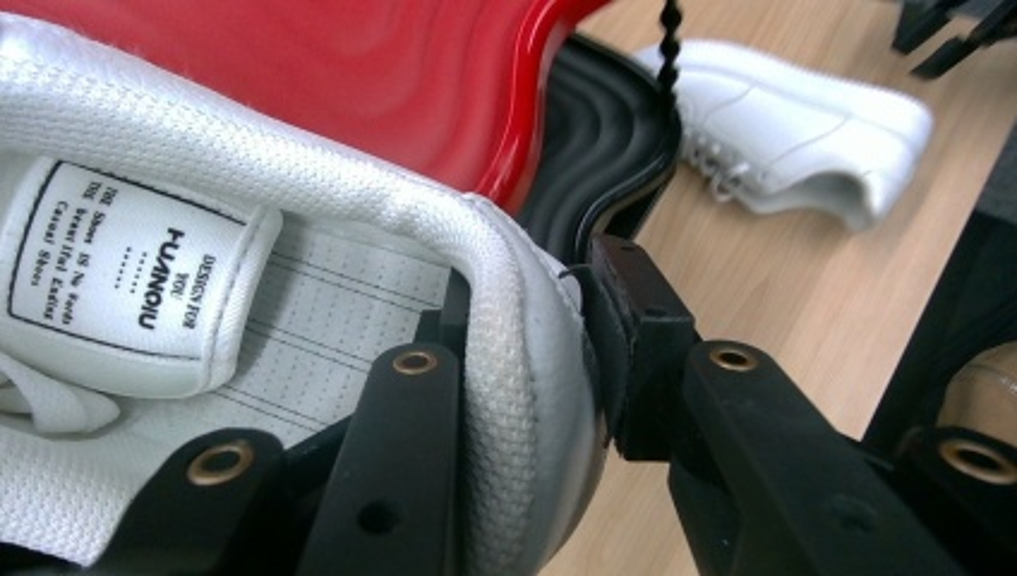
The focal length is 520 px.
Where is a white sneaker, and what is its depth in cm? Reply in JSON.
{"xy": [802, 138], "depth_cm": 43.1}
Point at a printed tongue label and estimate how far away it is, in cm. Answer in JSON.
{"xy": [125, 255], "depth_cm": 11.9}
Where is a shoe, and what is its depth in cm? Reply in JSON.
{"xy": [231, 255], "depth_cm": 12.9}
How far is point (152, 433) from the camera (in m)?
0.144
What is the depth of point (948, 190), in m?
0.469
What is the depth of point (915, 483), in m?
0.063
